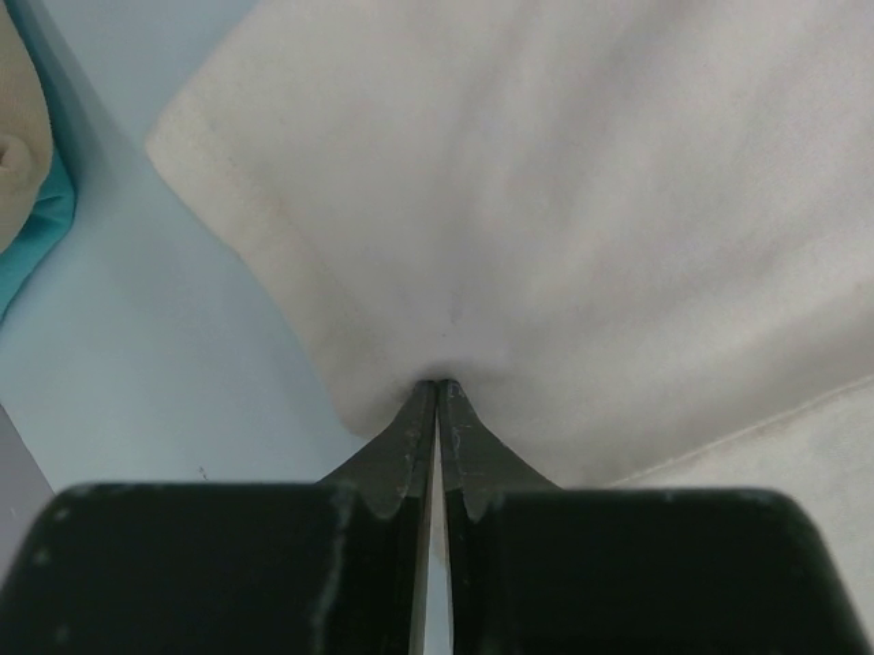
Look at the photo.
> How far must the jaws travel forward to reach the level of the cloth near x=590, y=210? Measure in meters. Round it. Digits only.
0.02
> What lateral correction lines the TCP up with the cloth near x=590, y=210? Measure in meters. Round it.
right by 0.04
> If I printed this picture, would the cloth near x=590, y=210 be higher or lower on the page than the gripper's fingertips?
higher
